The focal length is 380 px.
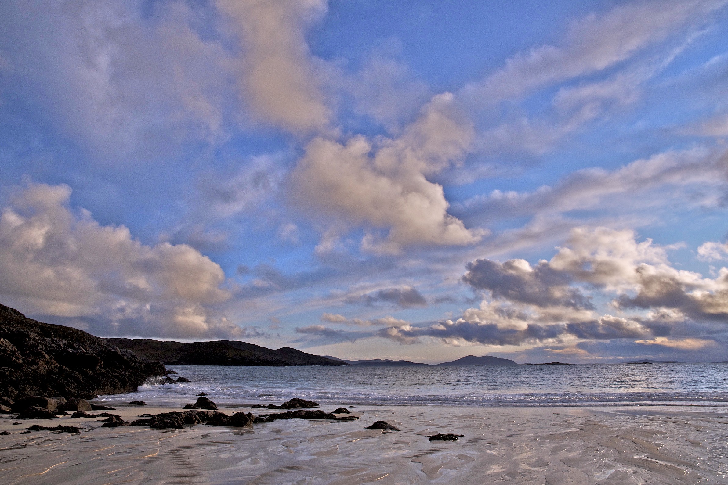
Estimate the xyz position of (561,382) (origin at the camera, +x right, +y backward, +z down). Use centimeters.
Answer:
(2694, -5194, 1910)

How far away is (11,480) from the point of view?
6980 mm

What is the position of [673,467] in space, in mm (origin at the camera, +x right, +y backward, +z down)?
(7236, -8906, 5250)

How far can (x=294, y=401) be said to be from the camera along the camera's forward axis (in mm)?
22516

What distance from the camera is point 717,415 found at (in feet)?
61.9

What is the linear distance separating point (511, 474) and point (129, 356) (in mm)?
48548

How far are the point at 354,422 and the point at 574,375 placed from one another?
79331mm

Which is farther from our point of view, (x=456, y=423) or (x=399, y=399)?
(x=399, y=399)

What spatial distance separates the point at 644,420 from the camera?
16812mm

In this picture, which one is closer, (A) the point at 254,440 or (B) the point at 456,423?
(A) the point at 254,440

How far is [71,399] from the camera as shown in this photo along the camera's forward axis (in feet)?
63.5

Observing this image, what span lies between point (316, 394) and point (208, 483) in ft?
88.5

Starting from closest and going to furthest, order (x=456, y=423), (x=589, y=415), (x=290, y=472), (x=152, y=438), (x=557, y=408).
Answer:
(x=290, y=472) → (x=152, y=438) → (x=456, y=423) → (x=589, y=415) → (x=557, y=408)

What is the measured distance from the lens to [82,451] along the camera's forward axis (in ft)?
30.6

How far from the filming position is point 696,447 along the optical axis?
1110cm

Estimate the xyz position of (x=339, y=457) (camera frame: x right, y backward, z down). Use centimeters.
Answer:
(-60, -936, 527)

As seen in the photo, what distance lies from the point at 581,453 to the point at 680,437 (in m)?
5.52

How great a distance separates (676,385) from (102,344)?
68448 mm

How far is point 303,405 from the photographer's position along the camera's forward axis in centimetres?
2198

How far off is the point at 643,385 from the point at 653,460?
44479 millimetres

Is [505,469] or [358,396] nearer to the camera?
[505,469]

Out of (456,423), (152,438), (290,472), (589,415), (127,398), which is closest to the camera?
(290,472)

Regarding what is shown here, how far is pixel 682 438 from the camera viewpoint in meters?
12.6
